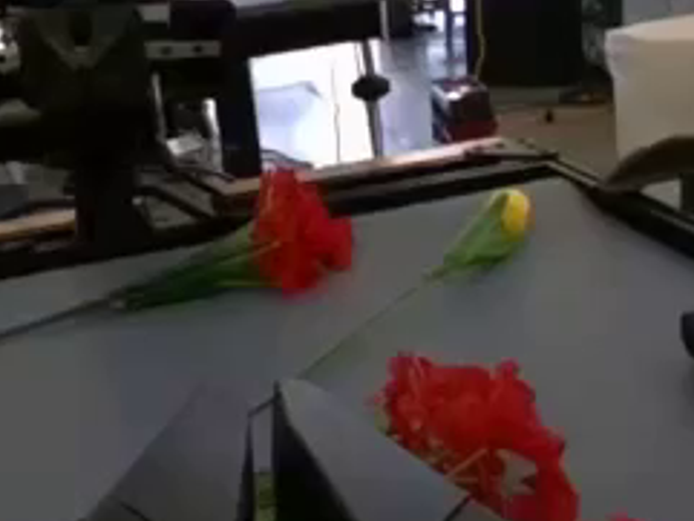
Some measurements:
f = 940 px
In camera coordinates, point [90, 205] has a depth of 72.6 cm.
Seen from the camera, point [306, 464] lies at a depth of 9.0 cm.
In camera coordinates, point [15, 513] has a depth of 40.9 cm.
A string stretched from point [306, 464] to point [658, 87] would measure 305.0 cm.
